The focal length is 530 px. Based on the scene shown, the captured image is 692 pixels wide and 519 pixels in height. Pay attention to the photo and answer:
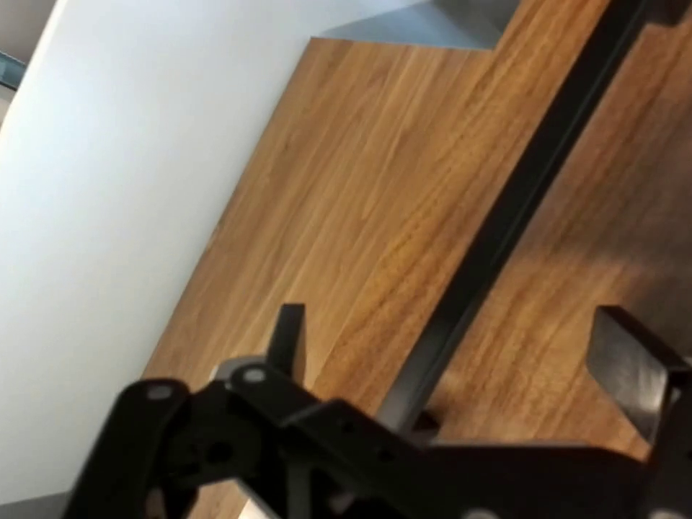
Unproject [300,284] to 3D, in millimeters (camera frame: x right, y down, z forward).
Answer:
(-53, 29, 611)

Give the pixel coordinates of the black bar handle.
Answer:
(515, 194)

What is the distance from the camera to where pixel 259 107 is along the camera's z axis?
0.820 metres

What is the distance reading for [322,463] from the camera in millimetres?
87

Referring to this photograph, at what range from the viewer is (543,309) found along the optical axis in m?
0.372

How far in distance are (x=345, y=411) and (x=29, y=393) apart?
2.901 ft

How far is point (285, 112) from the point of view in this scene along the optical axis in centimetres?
79.0

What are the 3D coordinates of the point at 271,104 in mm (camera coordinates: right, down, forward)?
(-116, -241, 826)

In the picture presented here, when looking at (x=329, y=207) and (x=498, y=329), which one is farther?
(x=329, y=207)

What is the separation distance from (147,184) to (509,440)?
2.070 feet

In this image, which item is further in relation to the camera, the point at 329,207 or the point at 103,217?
the point at 103,217

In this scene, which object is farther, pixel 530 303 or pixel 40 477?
pixel 40 477

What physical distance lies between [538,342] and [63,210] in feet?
2.185

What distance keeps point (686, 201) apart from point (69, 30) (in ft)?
2.346

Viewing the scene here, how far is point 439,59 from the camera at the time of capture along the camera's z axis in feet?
1.808

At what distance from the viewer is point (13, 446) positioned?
83.0cm

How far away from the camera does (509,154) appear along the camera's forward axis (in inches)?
17.20

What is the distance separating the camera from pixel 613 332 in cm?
14.5
